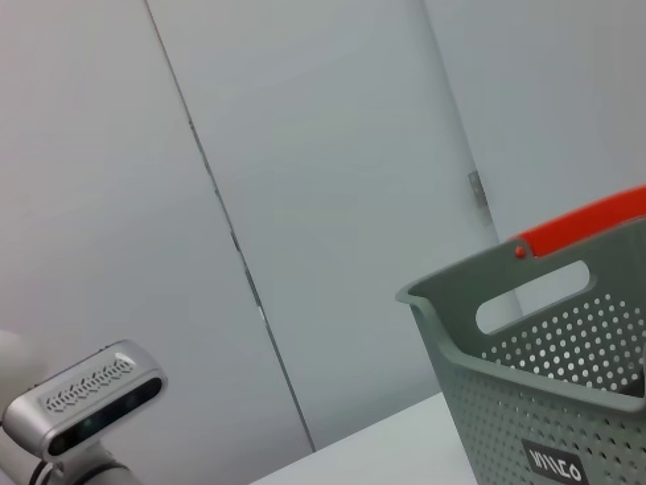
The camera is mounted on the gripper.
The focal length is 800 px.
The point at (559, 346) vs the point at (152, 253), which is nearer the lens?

point at (559, 346)

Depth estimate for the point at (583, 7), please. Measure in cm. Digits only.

74.4

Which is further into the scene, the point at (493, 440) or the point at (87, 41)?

point at (87, 41)

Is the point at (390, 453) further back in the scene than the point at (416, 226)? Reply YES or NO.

NO

